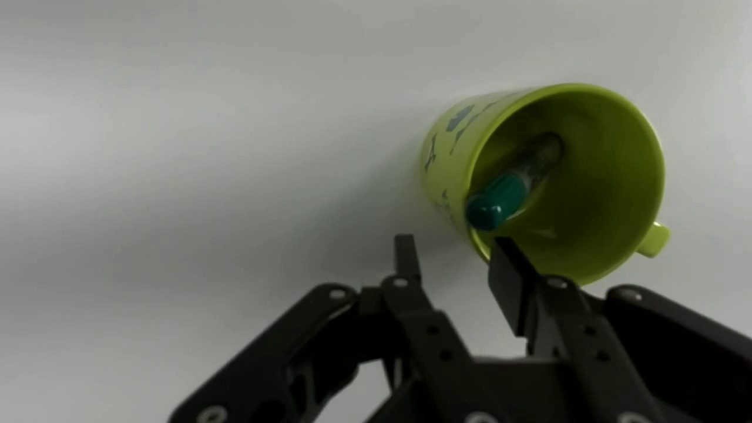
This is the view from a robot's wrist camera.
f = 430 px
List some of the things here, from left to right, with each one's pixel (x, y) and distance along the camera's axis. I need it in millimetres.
- green marker: [488, 208], 162 mm
- green mug: [599, 206], 214 mm

